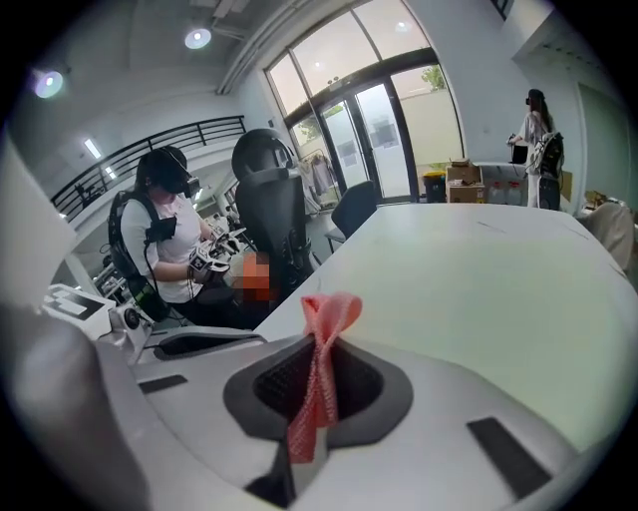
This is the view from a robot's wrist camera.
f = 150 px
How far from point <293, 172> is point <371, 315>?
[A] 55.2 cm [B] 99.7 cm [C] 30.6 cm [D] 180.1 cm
[A]
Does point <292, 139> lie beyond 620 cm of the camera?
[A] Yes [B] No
[B]
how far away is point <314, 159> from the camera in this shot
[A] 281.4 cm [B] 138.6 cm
[A]
